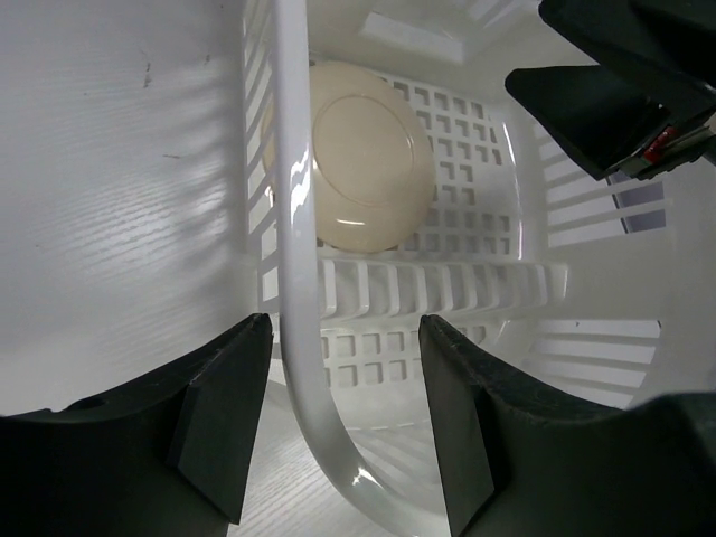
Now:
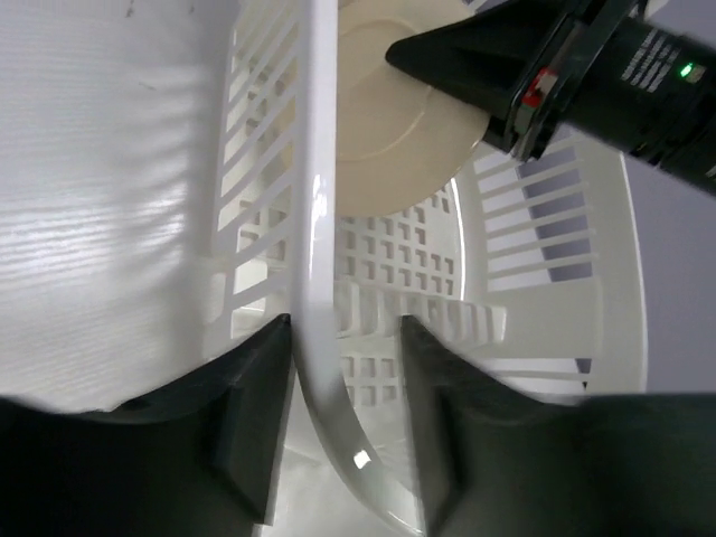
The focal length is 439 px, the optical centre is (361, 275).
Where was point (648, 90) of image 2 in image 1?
moved
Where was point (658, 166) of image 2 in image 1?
moved
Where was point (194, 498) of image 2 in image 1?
on the gripper
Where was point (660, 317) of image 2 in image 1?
out of view
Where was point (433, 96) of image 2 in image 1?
moved
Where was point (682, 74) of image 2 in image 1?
moved
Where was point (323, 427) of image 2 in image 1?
moved
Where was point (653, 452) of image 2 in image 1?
on the gripper
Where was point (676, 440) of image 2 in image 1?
on the gripper
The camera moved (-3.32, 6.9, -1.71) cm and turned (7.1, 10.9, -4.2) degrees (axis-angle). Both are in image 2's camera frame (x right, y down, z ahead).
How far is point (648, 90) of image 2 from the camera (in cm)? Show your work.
Same point in image 1: it moved, so can't triangulate
Depth ≈ 19.7 cm
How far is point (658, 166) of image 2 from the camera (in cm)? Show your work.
Same point in image 1: it moved, so can't triangulate
Depth ≈ 21.8 cm
